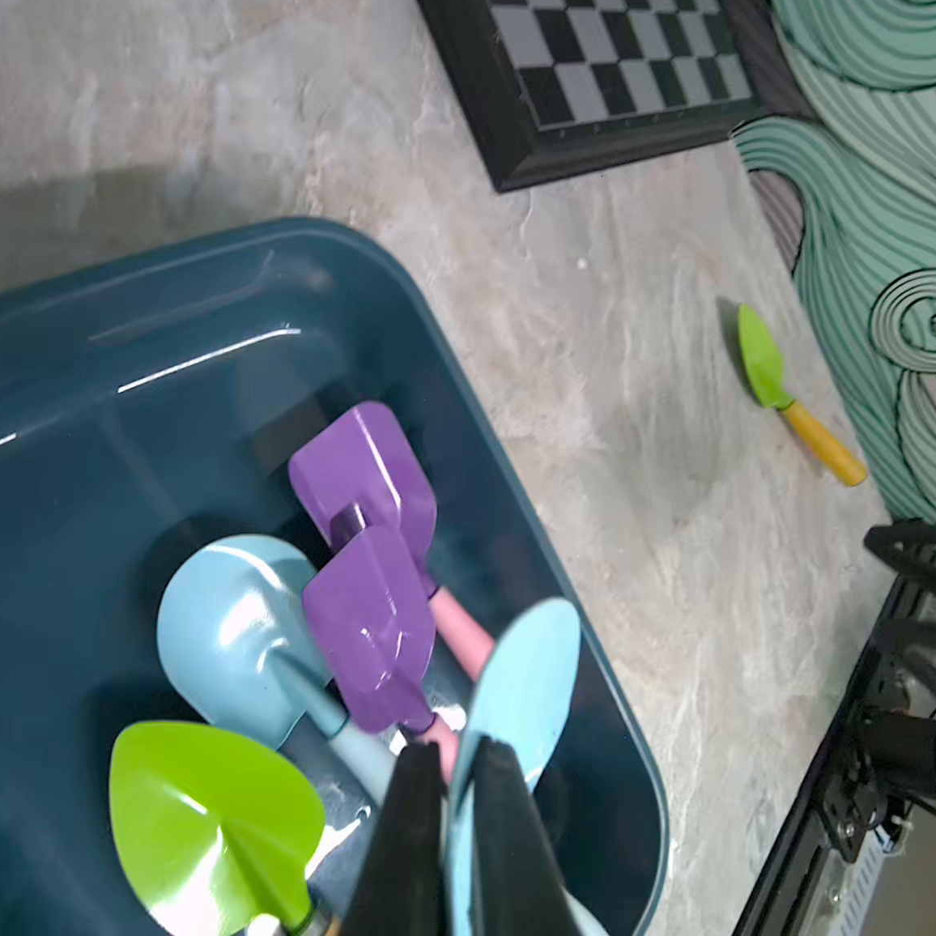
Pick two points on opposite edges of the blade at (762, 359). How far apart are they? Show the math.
True span ≈ 9.4 cm
Endpoints: (750, 308), (775, 408)
Apparent span = √((775 − 750)² + (408 − 308)²) = 103 px
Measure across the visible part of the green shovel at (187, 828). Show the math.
True span ≈ 8.1 cm
Endpoints: (112, 828), (322, 828)
Apparent span = 322 − 112 = 210 px
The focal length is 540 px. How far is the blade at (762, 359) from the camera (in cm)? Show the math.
Depth = focal length × true span ÷ apparent span = 540 × 9.4 ÷ 103 = 49.3 cm
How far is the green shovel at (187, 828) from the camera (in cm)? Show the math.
Depth = focal length × true span ÷ apparent span = 540 × 8.1 ÷ 210 = 20.8 cm
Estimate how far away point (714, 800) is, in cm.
40.0
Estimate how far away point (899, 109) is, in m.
0.540
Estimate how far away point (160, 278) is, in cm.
20.2
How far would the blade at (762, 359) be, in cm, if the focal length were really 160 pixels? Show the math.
Depth = focal length × true span ÷ apparent span = 160 × 9.4 ÷ 103 = 14.6 cm
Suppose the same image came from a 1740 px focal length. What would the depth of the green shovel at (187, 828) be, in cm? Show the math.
Depth = focal length × true span ÷ apparent span = 1740 × 8.1 ÷ 210 = 67.1 cm
